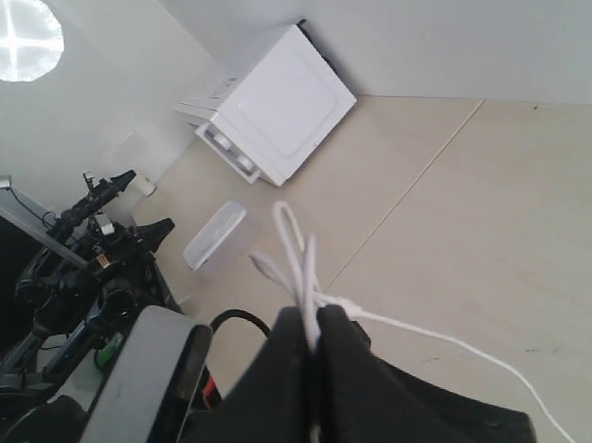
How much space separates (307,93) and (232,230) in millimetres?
373

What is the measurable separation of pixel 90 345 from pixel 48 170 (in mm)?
1067

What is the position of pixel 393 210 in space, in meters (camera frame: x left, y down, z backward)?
(-0.173, -0.020, -0.874)

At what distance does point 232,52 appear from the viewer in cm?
142.7

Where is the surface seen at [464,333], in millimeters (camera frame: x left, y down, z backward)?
(-210, 140, -622)

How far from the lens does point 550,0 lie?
24.15 inches

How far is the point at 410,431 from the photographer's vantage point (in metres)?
0.068

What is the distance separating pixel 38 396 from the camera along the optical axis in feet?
3.399

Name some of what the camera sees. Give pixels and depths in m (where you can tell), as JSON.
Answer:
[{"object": "cable", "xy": [299, 250]}, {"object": "white cabinet", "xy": [275, 99], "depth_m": 1.152}]

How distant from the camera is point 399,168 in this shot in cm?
94.1

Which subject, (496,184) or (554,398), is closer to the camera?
(554,398)

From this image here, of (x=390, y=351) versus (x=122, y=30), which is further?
(x=122, y=30)

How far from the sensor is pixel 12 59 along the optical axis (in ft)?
5.752

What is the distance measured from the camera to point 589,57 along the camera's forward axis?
64.2 centimetres

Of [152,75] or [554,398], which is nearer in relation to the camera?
[554,398]

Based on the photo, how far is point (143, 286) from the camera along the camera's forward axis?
1143mm

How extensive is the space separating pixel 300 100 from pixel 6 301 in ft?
5.438

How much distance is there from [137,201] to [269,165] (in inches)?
41.88
